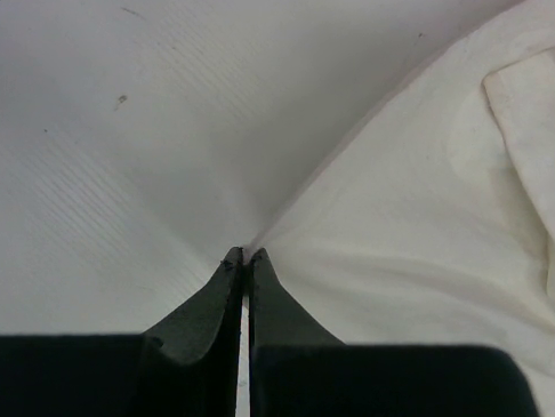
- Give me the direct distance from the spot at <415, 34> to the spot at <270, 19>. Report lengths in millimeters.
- 91 millimeters
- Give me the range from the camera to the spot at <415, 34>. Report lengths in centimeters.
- 27.5 centimeters
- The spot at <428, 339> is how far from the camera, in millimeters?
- 303 millimeters
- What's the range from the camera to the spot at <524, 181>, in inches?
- 11.3 inches
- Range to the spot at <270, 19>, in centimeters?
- 26.0 centimeters
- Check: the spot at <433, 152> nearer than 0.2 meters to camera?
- No
